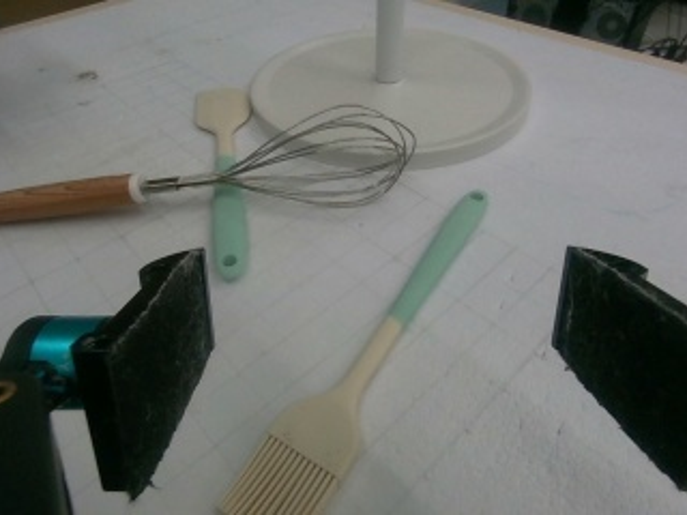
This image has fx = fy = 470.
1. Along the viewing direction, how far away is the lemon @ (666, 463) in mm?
I'd need a view that shows the lemon, and this one doesn't.
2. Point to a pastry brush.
(368, 372)
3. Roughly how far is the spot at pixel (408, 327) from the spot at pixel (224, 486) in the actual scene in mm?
That's roughly 96 mm.
